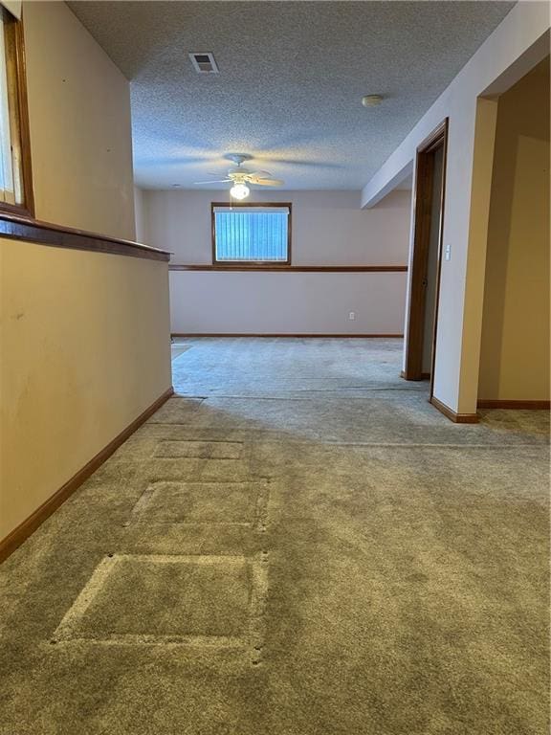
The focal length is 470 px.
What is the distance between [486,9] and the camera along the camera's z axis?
2395 millimetres

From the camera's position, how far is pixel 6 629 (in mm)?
1297

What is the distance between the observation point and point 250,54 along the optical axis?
2.89 meters

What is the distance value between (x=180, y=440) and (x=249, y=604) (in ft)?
4.87

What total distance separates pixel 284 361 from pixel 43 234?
3.82m

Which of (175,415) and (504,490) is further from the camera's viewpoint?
(175,415)

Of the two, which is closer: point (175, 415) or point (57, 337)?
point (57, 337)

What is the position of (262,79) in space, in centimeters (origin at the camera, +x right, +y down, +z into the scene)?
(-9, -199, 327)

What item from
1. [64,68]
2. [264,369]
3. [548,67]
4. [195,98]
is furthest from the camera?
[264,369]

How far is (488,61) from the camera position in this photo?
8.80 feet

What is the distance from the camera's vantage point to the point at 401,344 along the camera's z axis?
704cm

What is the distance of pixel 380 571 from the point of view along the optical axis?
1565 mm

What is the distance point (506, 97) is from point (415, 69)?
0.68 metres

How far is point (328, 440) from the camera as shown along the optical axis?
2.80 metres

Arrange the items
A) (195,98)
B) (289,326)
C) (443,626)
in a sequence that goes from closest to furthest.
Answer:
1. (443,626)
2. (195,98)
3. (289,326)

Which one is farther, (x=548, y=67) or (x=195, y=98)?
(x=195, y=98)

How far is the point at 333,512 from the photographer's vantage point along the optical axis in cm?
195

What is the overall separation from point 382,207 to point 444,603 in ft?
23.1

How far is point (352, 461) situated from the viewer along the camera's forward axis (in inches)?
98.0

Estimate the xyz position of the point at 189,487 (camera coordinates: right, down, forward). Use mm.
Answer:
(-394, 552, 2170)

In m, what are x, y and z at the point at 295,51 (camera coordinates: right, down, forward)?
(0.12, -1.91, 2.85)

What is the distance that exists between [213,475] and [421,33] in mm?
2662

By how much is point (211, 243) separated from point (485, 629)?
7121 millimetres
